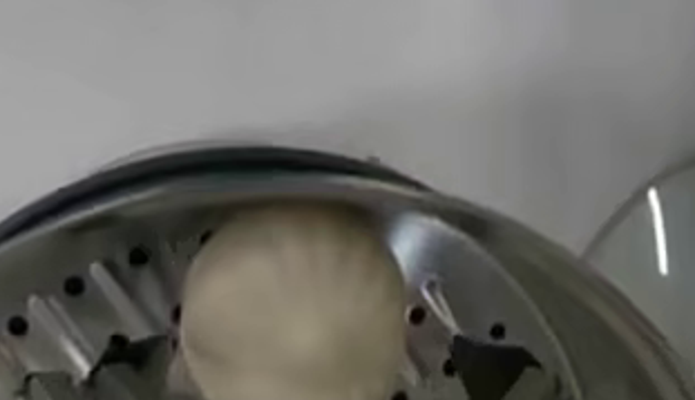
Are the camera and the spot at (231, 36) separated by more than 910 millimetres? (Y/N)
N

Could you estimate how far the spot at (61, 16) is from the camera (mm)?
362 millimetres

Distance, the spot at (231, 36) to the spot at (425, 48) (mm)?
112 millimetres

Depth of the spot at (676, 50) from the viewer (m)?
0.467 metres

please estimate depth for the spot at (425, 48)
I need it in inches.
16.6 inches

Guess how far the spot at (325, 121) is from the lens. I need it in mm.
408 millimetres

